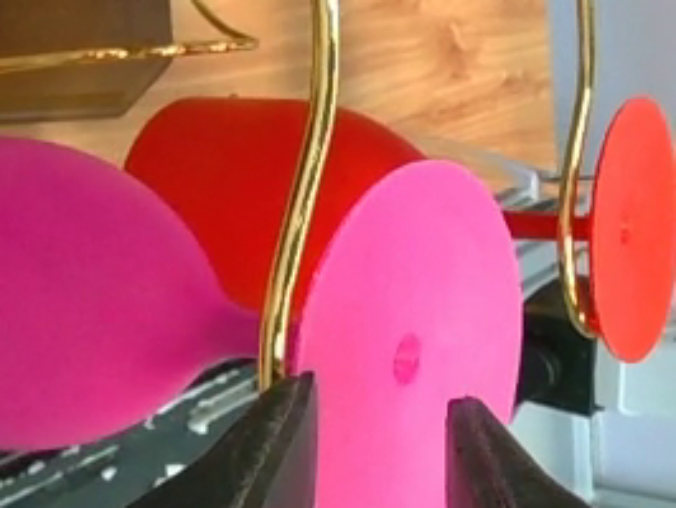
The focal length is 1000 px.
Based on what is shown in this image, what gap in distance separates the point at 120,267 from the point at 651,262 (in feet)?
0.54

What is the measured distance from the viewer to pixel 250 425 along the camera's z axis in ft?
0.39

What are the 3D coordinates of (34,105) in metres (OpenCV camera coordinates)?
(-0.130, -0.064, 0.433)

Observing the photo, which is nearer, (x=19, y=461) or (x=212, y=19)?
(x=19, y=461)

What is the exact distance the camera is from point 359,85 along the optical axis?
62.9 cm

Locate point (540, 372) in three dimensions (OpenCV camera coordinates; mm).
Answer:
(123, 72, 600)

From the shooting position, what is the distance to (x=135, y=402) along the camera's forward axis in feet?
0.67

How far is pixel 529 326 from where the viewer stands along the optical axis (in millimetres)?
597

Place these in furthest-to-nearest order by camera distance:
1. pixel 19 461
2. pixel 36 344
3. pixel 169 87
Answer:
pixel 169 87 > pixel 19 461 > pixel 36 344

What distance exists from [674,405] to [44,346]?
1.458 ft

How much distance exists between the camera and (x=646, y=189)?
0.29 meters

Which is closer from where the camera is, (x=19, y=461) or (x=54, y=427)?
(x=54, y=427)

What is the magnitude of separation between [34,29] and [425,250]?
0.30 m

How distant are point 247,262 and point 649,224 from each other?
128 millimetres

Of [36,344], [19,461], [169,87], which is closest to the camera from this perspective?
[36,344]

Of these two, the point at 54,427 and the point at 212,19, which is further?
the point at 212,19

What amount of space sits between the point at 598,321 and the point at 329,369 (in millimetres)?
119

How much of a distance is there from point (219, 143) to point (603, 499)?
2.382 ft

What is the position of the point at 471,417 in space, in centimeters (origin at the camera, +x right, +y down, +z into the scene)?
(1.7, 2.0, 12.2)

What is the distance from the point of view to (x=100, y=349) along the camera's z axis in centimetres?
20.0

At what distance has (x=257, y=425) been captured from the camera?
118 millimetres

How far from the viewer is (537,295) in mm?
615

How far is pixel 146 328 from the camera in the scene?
20.1cm
